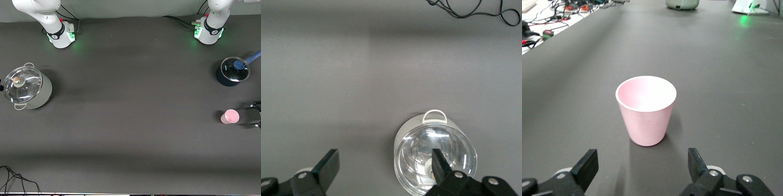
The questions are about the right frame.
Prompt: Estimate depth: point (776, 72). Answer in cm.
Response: ~41.4 cm

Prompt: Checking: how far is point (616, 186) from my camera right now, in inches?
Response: ~7.3 in

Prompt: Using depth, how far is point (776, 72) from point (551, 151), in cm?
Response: ~52.9 cm

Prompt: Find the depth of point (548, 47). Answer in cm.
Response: ~52.6 cm

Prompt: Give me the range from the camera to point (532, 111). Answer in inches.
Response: ~11.2 in

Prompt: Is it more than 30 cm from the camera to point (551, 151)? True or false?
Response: false

